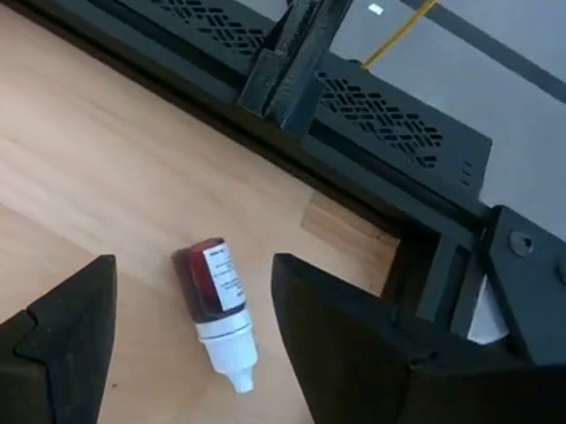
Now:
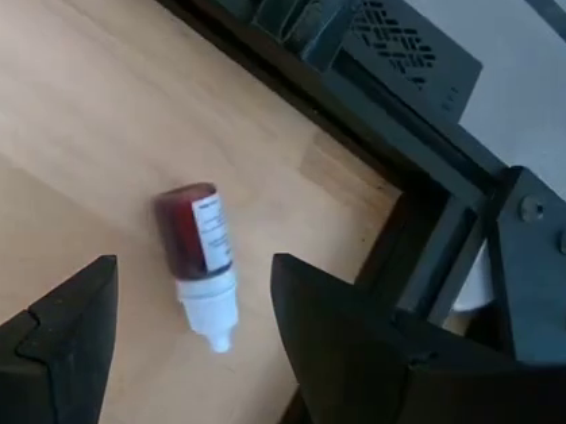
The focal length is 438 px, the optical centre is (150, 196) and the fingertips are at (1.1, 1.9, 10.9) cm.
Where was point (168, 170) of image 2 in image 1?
[184, 231]
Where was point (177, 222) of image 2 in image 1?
[192, 269]
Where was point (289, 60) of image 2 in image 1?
[274, 133]
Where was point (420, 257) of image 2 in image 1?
[423, 293]
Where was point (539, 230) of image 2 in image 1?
[535, 262]
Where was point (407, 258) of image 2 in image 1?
[412, 296]
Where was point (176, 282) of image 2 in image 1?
[196, 325]
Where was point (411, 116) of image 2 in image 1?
[390, 171]
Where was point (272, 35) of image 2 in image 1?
[254, 113]
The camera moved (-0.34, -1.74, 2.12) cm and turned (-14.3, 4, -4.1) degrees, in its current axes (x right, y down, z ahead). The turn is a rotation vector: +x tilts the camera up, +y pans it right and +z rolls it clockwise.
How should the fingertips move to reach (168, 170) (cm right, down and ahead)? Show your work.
Match in image 1: (184, 231)
Lens distortion: small
Corrected for the turn = (184, 231) rotated by (14.3, -4, 4.1) degrees = (155, 122)
Parallax in y = 122 - 170 = -48 px
Pixels from centre = 122 - 196 = -74 px
Depth = (focal length × move down - pixels from centre × move ahead) / parallax = (438 × (-1.74) - (-74) × 2.12) / (-48) = (-762.12 - (-156.88)) / (-48) = -605.24 / (-48) = 12.6 cm
Right of the camera = (x - centre x) × depth / focal length = (168 - 150) × 12.6 / 438 = 0.5 cm
Down from the camera = (y - centre y) × depth / focal length = (170 - 196) × 12.6 / 438 = -0.7 cm
Offset = (right, down, depth) - fingertips = (0.5, -0.7, 12.6) - (1.1, 1.9, 10.9) = (-0.6, -2.6, 1.7) cm
Between the fingers? no
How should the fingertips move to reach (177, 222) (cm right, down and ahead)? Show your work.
Match in image 1: (192, 269)
Lens distortion: small
Corrected for the turn = (192, 269) rotated by (14.3, -4, 4.1) degrees = (160, 161)
Parallax in y = 161 - 222 = -61 px
Pixels from centre = 161 - 196 = -35 px
Depth = (focal length × move down - pixels from centre × move ahead) / parallax = (438 × (-1.74) - (-35) × 2.12) / (-61) = (-762.12 - (-74.2)) / (-61) = -687.92 / (-61) = 11.3 cm
Right of the camera = (x - centre x) × depth / focal length = (177 - 150) × 11.3 / 438 = 0.7 cm
Down from the camera = (y - centre y) × depth / focal length = (222 - 196) × 11.3 / 438 = 0.7 cm
Offset = (right, down, depth) - fingertips = (0.7, 0.7, 11.3) - (1.1, 1.9, 10.9) = (-0.4, -1.2, 0.4) cm
Between the fingers? maybe
